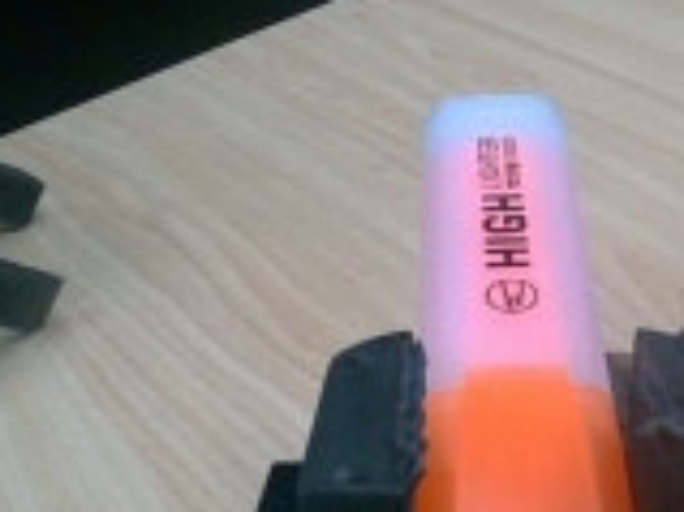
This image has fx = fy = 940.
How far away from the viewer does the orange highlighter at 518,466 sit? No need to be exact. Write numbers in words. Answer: Four inches.
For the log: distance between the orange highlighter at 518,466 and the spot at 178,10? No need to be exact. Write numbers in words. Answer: Twenty-five inches.
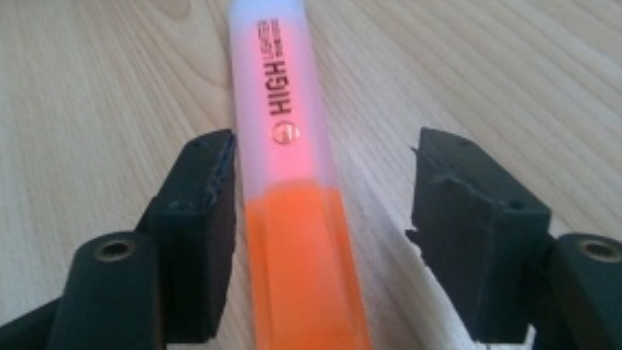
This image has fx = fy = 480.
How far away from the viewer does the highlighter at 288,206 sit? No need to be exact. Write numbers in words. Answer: Four inches.
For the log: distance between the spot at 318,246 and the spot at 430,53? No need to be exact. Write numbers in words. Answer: Three inches.
